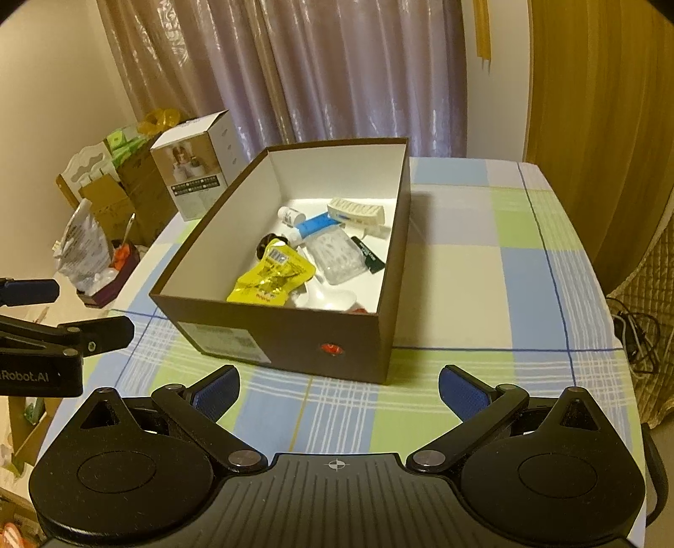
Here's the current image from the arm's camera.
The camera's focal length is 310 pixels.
The distance from the camera to the spot at pixel [191, 345] is 15.1 inches.
Looking at the spot at pixel [510, 209] and the spot at pixel [464, 270], the camera sits closer to the spot at pixel [464, 270].
The spot at pixel [349, 88] appears at a camera distance of 48.8 inches.
Comparing how far the spot at pixel [560, 417] and the spot at pixel [437, 166] are from the camera, the farther is the spot at pixel [437, 166].
